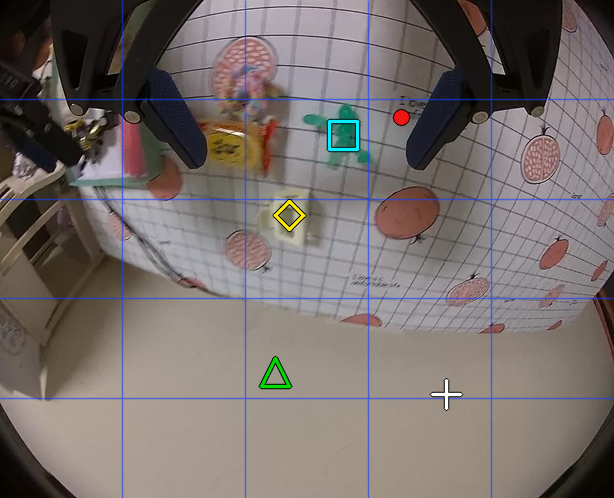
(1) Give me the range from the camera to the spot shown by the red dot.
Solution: approx. 0.172 m
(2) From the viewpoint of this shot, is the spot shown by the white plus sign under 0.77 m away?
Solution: yes
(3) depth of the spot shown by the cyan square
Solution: approx. 0.191 m
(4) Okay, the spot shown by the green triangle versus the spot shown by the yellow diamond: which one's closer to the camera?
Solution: the spot shown by the yellow diamond
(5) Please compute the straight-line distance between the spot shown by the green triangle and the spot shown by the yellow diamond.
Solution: approx. 0.274 m
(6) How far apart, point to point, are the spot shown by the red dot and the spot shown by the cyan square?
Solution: approx. 0.055 m
